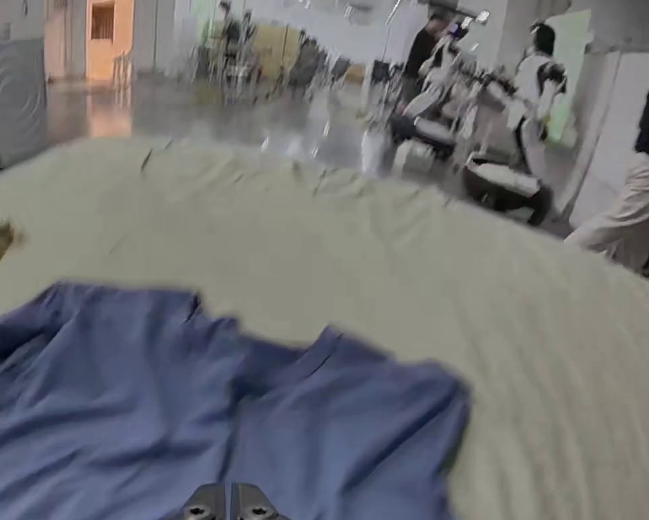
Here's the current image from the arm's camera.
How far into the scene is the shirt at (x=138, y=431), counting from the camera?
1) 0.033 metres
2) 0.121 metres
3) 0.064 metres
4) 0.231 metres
4) 0.231 metres
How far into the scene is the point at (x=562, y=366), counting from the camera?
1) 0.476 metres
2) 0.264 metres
1) 0.476 metres
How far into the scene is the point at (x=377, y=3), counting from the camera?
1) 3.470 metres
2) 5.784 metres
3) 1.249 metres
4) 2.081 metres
2) 5.784 metres
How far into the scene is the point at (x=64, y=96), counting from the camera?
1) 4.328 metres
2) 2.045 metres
1) 4.328 metres
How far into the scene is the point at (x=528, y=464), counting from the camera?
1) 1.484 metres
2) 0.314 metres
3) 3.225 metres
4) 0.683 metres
2) 0.314 metres
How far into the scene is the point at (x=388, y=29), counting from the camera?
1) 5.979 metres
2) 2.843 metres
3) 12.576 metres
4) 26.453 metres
1) 5.979 metres
